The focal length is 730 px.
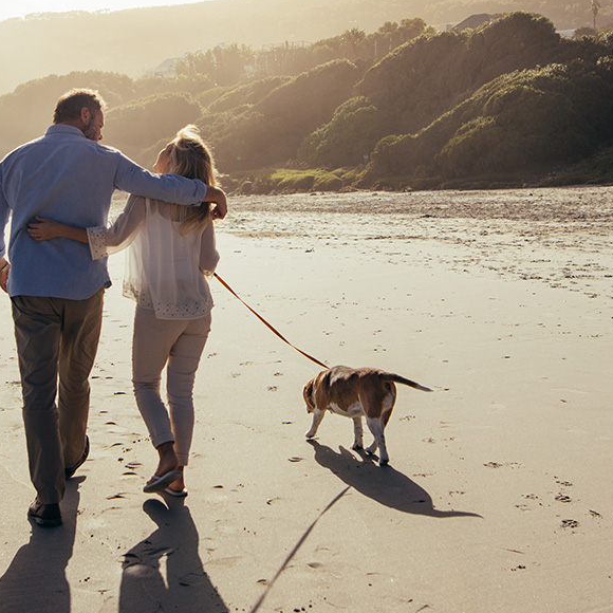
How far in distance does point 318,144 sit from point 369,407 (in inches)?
1575

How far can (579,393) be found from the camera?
5.09m

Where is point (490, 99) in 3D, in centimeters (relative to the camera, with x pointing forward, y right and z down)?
(3502, 886, -1000)

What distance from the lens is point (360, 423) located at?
435cm

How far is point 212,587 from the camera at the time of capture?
285 cm

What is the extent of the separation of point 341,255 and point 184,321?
8708 millimetres

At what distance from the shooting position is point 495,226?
616 inches

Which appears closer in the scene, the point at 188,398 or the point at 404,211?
the point at 188,398

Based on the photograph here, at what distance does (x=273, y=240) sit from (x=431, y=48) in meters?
34.1

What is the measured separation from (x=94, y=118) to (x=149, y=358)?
4.05 ft

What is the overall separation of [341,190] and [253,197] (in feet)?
13.6

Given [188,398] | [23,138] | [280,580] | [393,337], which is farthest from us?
[23,138]

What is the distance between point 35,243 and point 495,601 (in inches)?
94.2

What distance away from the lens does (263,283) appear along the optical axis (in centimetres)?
948

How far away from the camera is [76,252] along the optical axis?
3.29 m

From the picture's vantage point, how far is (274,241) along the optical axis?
14.9 meters

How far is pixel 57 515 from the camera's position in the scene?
3.29 metres

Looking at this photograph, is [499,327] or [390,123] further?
[390,123]

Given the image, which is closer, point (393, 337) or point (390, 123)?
point (393, 337)

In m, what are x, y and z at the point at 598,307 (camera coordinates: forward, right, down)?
(7.53, 2.90, -0.02)

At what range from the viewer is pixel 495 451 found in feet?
13.8

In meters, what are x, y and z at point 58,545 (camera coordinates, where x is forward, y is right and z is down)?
(3.13, -1.06, 1.02)

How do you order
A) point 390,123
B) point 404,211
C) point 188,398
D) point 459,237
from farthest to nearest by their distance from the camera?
point 390,123 > point 404,211 > point 459,237 > point 188,398
